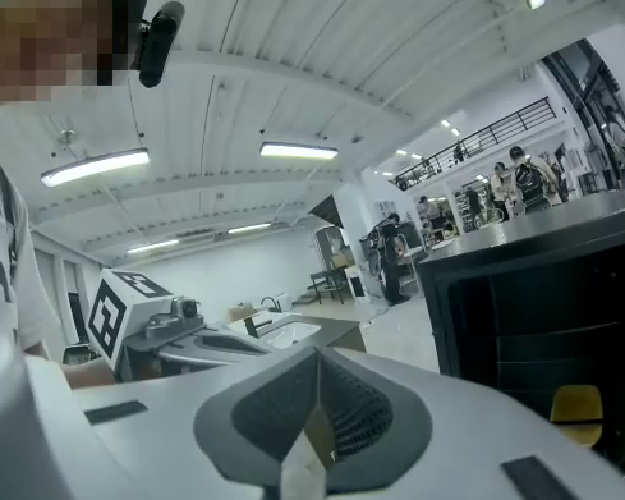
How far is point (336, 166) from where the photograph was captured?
4.042 meters

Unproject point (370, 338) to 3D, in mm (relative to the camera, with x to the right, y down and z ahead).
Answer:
(737, 1145, 2309)

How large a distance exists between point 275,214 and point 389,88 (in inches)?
152.83

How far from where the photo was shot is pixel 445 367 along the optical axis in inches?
9.40

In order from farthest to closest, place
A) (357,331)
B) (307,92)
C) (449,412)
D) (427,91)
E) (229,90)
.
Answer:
1. (427,91)
2. (307,92)
3. (229,90)
4. (357,331)
5. (449,412)

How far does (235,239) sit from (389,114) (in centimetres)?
453.4

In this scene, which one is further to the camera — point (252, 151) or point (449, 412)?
point (252, 151)

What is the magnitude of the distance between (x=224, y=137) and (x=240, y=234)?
10.800 feet

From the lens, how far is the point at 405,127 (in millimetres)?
2658

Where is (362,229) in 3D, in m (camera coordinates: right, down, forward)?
(1.127, -0.463, 4.266)

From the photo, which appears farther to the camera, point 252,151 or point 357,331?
point 252,151

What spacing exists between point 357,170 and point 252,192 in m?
2.313

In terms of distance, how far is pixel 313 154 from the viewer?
2581mm

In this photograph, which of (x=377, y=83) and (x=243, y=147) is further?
(x=243, y=147)

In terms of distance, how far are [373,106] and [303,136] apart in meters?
1.087

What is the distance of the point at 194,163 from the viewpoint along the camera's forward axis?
2391mm

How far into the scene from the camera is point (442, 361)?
0.242 metres

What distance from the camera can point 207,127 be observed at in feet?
6.116

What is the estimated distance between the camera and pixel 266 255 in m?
5.350

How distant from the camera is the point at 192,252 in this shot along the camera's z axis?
4.671 m

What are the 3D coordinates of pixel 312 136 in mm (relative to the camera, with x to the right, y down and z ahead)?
(-13, -1746, 2711)

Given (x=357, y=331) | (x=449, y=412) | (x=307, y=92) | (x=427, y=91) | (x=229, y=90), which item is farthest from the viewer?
(x=427, y=91)

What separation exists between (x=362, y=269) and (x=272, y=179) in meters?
2.419
